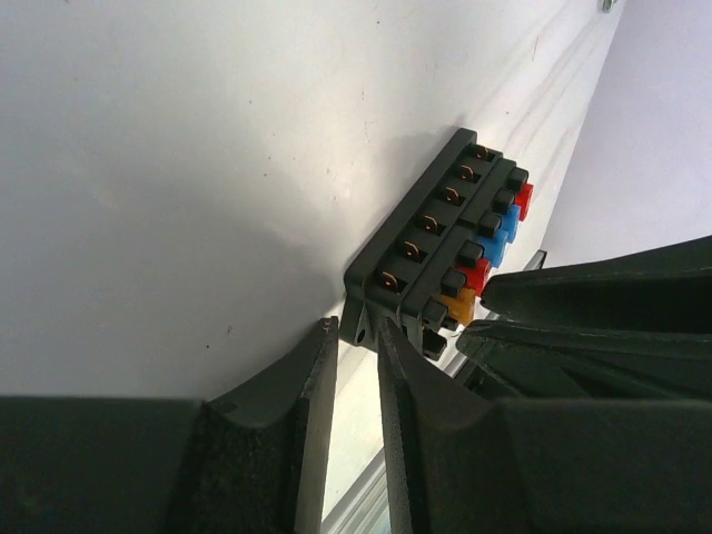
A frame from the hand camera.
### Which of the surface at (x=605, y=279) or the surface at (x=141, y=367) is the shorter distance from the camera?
I'd say the surface at (x=141, y=367).

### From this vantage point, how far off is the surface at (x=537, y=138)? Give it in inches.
About 13.5 inches from the camera.

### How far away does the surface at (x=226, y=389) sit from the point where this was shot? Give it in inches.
The depth is 4.6 inches.

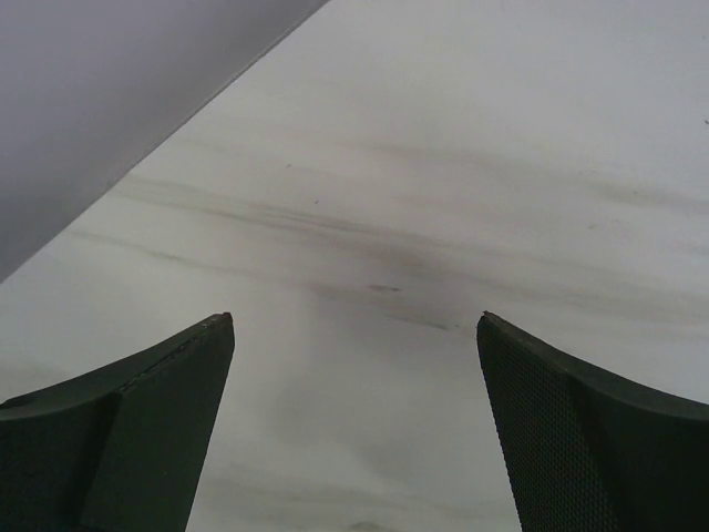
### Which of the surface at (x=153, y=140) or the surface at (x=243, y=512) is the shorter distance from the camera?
I'd say the surface at (x=243, y=512).

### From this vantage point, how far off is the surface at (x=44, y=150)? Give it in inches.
About 9.4 inches from the camera.

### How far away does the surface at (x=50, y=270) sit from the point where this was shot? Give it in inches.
The depth is 9.3 inches.

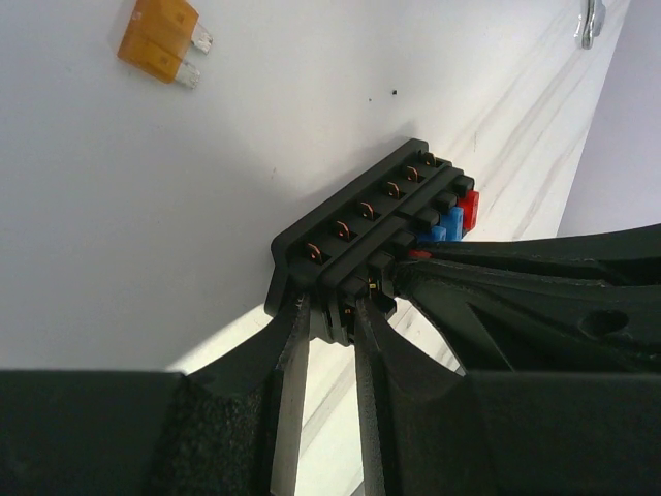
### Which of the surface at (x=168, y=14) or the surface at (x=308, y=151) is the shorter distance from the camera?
I'd say the surface at (x=168, y=14).

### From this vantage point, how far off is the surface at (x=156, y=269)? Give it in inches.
About 4.4 inches from the camera.

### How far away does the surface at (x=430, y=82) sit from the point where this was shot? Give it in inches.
The depth is 7.3 inches.

